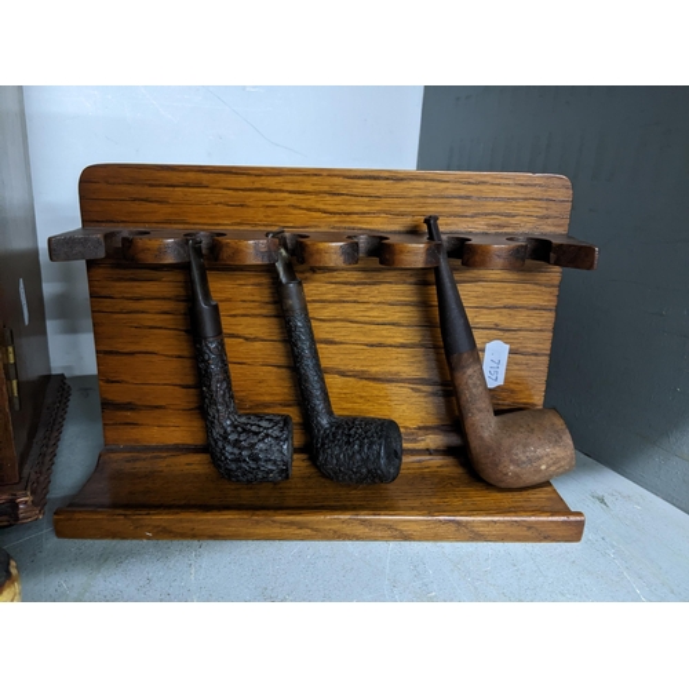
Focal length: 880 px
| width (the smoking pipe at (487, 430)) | 5 cm. |
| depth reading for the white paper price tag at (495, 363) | 47 cm. |
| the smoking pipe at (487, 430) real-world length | 14 cm. |
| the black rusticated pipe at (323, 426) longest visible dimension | 12 cm. |
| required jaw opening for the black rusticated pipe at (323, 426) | 4 cm. |
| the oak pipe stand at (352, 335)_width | 23 cm. |
